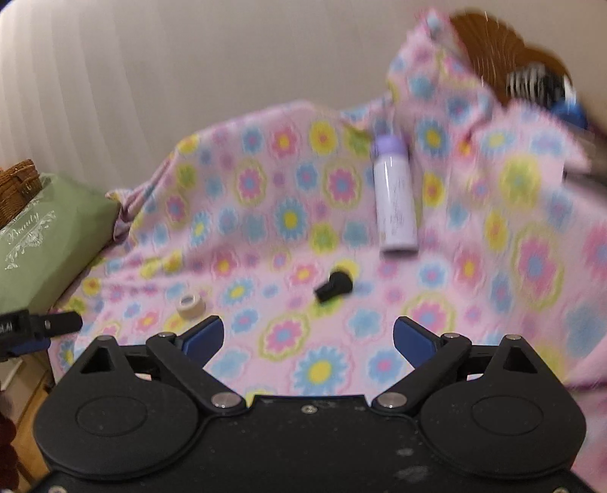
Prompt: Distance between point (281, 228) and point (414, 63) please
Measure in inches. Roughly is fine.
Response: roughly 14 inches

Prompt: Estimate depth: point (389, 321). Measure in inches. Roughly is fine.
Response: Approximately 13 inches.

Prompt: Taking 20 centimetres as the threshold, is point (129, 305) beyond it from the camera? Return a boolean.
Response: true

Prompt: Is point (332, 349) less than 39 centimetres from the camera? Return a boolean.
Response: true

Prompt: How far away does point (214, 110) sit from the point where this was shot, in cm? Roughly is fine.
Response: Roughly 50 centimetres.

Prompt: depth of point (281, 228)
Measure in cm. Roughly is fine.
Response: 50 centimetres, roughly.

